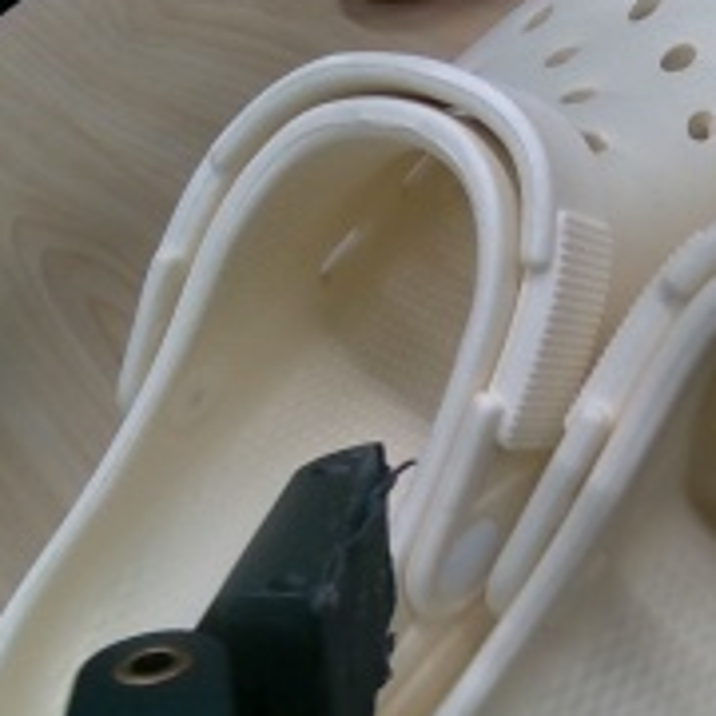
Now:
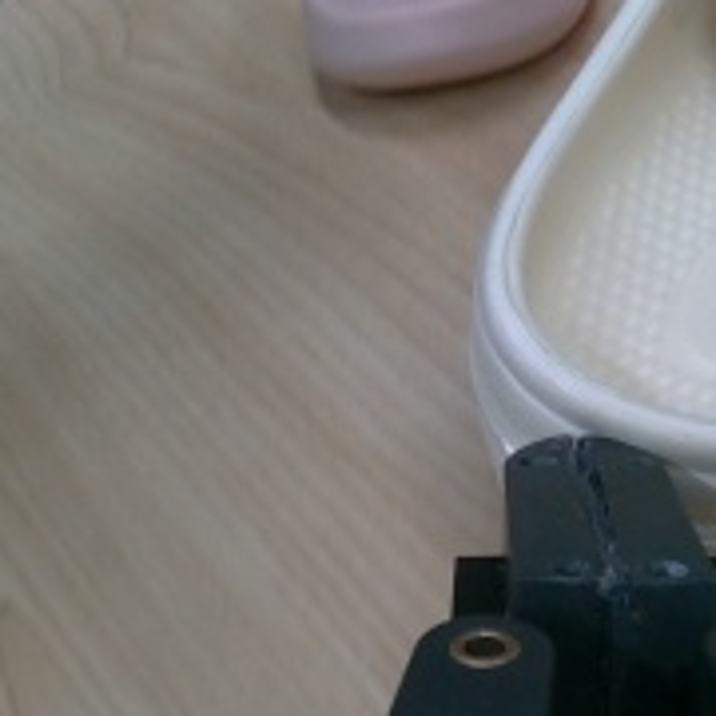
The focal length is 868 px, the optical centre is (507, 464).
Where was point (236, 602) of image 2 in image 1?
hidden
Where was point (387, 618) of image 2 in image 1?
hidden
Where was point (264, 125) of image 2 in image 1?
[302, 35]
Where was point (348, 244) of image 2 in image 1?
hidden
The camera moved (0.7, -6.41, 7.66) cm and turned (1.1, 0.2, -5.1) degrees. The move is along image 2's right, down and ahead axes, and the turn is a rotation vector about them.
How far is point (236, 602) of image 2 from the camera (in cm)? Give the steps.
Match in image 1: hidden, so can't triangulate
Depth by eye ≈ 17.7 cm
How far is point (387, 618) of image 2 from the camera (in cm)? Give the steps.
Match in image 1: hidden, so can't triangulate
Depth by eye ≈ 16.8 cm
